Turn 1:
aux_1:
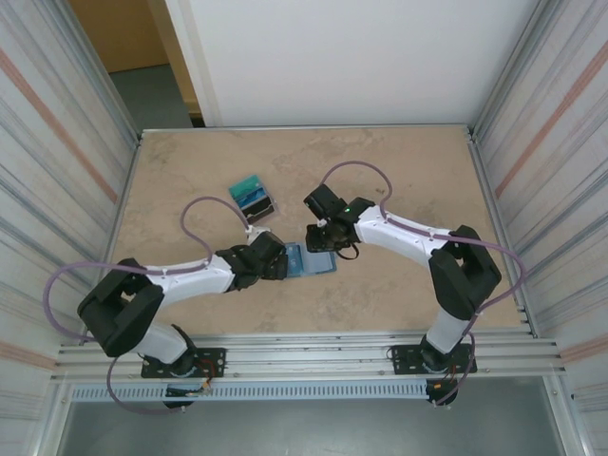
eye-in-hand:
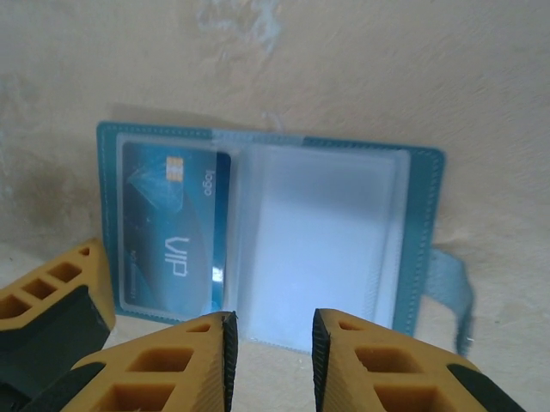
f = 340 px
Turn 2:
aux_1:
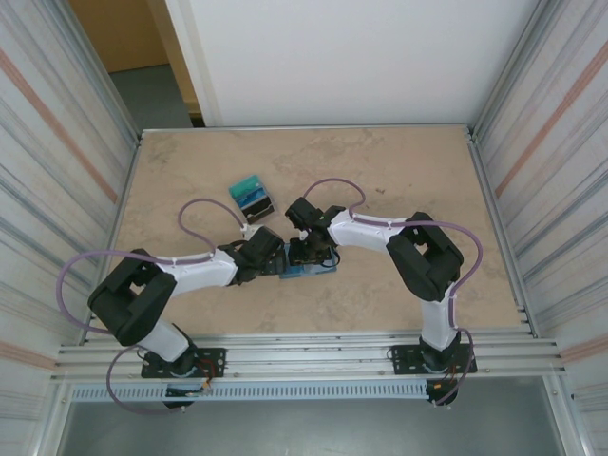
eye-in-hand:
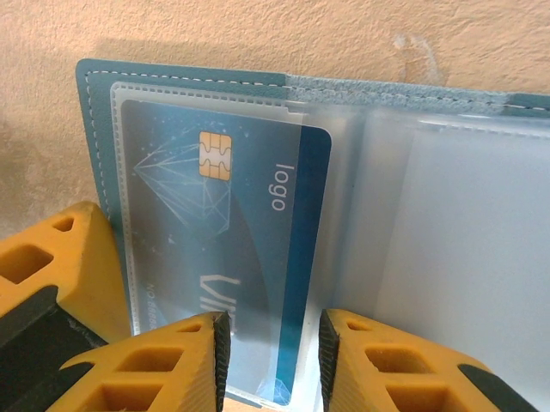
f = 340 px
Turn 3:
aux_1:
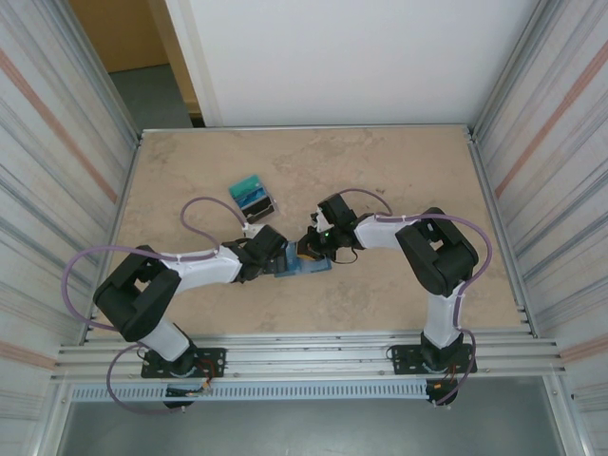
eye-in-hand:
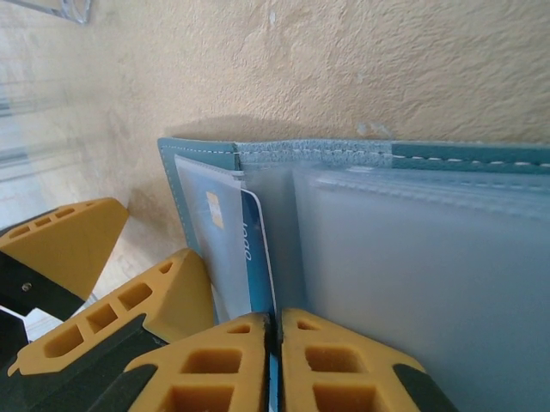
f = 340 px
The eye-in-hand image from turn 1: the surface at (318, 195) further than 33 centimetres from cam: No
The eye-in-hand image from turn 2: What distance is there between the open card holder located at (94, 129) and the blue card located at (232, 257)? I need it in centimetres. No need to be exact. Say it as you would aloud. Five centimetres
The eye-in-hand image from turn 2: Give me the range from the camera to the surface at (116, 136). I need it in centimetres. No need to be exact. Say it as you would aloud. Nine centimetres
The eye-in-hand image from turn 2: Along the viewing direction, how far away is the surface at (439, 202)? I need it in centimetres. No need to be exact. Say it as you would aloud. Seven centimetres
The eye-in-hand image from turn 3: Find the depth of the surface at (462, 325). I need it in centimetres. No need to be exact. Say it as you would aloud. Six centimetres
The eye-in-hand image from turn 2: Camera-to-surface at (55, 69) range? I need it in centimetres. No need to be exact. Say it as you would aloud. Ten centimetres
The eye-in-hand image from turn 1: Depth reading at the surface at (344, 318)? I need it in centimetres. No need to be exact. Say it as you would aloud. Eight centimetres
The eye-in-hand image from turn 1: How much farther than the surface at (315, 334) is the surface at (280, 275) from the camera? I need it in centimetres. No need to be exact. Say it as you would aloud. Seven centimetres
